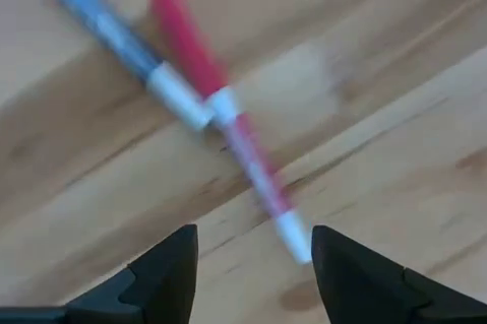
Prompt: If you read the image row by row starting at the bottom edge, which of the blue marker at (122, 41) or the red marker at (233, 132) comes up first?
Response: The red marker.

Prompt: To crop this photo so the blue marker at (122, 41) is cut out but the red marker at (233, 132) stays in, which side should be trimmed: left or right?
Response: Left.

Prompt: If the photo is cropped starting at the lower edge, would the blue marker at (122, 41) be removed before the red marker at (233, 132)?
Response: No.

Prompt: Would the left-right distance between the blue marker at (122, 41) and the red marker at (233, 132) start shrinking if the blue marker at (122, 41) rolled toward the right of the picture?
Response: Yes.

